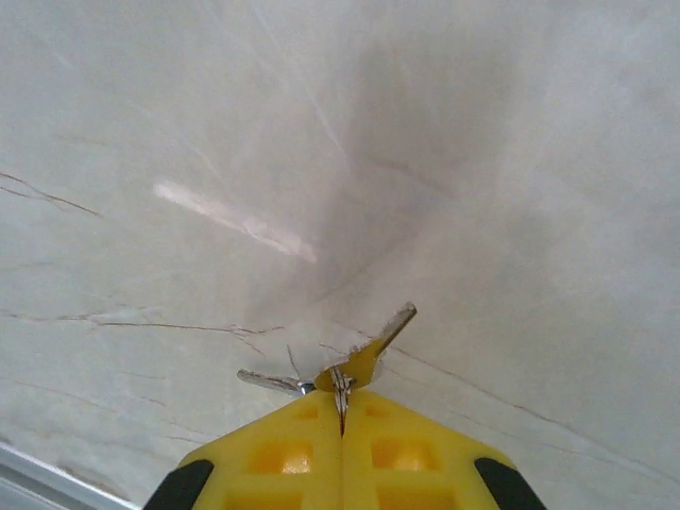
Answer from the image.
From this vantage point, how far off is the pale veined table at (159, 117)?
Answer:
That's 0.088 metres.
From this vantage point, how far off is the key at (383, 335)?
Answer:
That's 0.095 metres.
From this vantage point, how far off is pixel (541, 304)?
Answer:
That's 0.086 metres.
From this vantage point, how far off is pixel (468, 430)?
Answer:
That's 0.099 metres.
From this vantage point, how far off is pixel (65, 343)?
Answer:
That's 0.117 metres.
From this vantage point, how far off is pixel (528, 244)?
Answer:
That's 0.082 metres.
